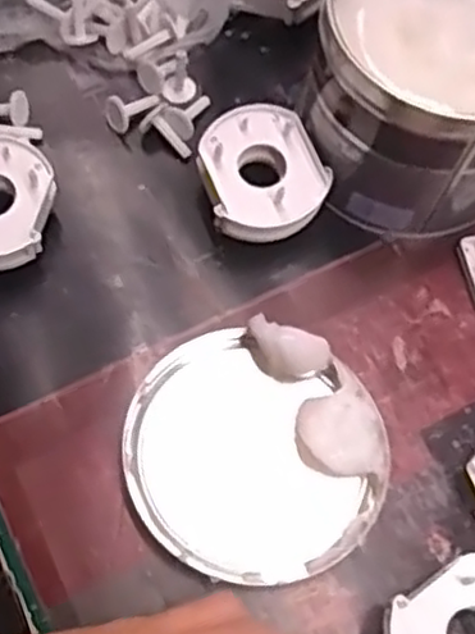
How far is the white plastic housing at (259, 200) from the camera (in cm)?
45.4
